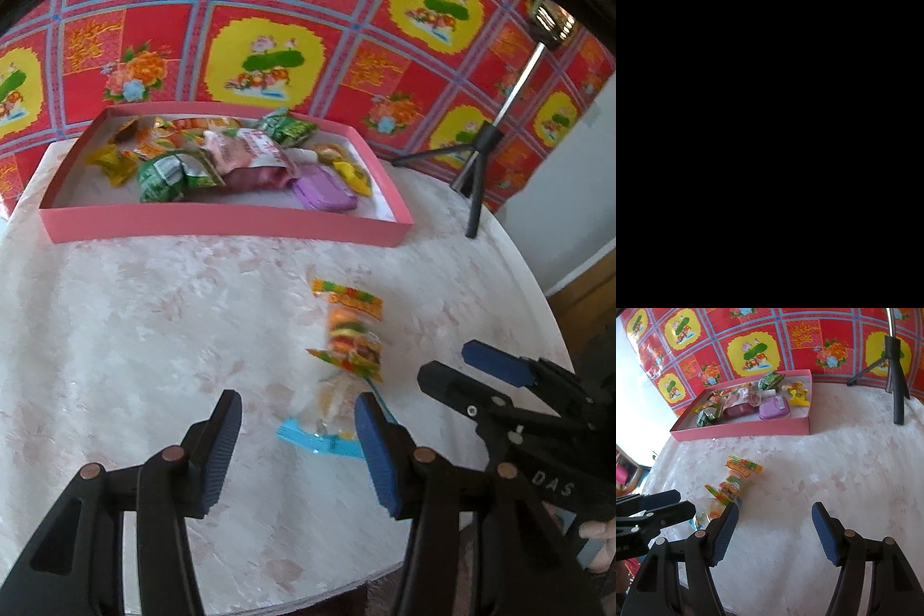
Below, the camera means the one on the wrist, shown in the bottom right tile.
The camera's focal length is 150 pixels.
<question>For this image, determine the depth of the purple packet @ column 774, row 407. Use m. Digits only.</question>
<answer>0.214</answer>
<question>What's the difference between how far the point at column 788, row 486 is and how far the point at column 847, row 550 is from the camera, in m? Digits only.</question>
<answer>0.099</answer>
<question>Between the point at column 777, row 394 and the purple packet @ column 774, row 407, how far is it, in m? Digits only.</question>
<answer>0.066</answer>
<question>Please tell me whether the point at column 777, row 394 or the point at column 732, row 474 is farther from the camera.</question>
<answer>point at column 777, row 394</answer>
